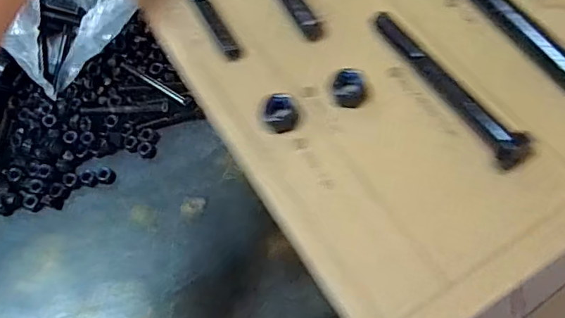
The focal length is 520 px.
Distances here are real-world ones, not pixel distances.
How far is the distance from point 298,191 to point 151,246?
12.73 inches

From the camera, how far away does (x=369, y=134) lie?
22.5 centimetres

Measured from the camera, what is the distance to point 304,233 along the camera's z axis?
211mm

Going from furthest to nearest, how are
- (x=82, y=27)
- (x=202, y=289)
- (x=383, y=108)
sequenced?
(x=82, y=27) > (x=202, y=289) > (x=383, y=108)

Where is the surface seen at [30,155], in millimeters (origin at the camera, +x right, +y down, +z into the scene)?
(-257, -4, 522)

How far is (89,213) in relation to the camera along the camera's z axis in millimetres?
515

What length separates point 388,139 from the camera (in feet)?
0.729

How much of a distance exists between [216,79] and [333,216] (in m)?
0.087

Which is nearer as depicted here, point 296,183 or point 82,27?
point 296,183

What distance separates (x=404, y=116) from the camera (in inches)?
8.88

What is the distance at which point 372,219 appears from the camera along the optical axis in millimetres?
209

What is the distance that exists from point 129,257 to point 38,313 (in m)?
0.093

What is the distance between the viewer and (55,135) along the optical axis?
0.530 m

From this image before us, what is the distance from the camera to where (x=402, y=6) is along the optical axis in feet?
0.823

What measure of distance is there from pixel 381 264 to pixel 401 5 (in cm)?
12.8

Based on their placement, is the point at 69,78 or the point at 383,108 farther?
the point at 69,78

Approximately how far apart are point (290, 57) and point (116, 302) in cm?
33.6

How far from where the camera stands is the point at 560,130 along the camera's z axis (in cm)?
21.1

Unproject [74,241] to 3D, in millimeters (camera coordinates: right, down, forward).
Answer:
(-204, 81, 504)

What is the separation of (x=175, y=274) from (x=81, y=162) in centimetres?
15.4

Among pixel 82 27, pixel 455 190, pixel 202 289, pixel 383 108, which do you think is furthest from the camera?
pixel 82 27

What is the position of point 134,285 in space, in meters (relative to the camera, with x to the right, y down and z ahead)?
(-0.139, 0.120, 0.488)

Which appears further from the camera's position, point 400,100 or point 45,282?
point 45,282
